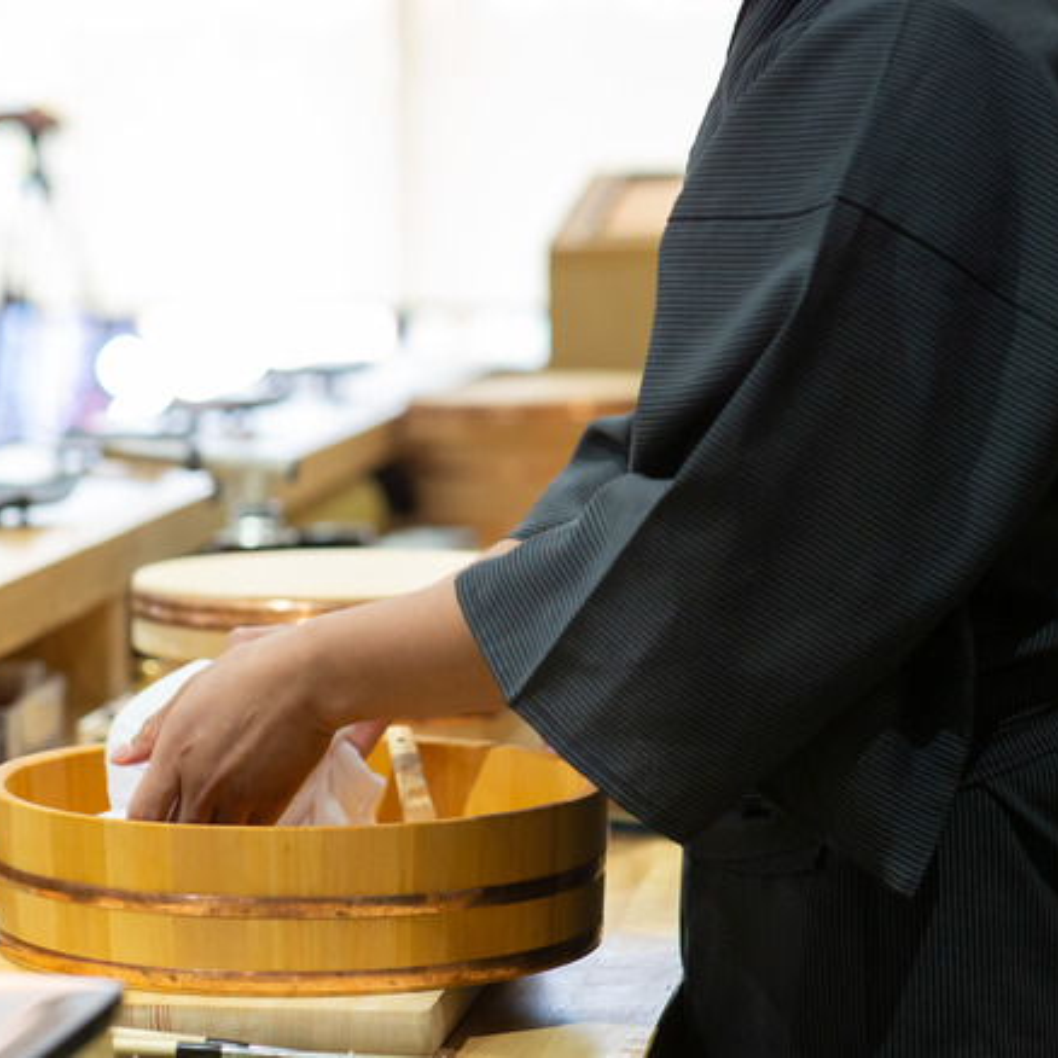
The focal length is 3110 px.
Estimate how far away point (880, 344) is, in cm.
175.8
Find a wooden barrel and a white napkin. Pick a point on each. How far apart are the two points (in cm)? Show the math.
Wooden barrel: at (300, 880), depth ≈ 186.0 cm
White napkin: at (312, 800), depth ≈ 198.3 cm
Offset across the image ≈ 3.8 cm
Depth offset = 198.3 - 186.0 = 12.3 cm
Distance = √(offset across the image² + depth offset²) = √(3.8² + 12.3²) = 12.9 cm
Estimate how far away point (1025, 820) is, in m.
1.877
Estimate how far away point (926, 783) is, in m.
1.840
